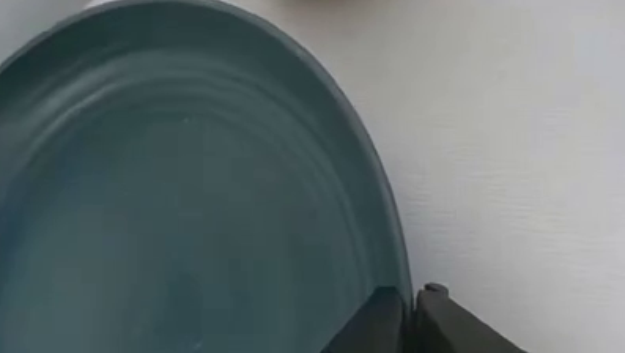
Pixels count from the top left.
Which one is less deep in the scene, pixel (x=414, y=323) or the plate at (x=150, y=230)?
Going with pixel (x=414, y=323).
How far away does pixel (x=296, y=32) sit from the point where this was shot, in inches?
Approximately 7.2 in.
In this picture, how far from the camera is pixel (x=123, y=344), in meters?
Roughly 0.150 m from the viewpoint.
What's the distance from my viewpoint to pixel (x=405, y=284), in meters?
I'd say 0.118 m.
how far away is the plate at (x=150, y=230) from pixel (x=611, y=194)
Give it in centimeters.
Roughly 13.1 cm in a straight line.
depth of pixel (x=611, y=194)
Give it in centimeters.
13.4 cm or so.
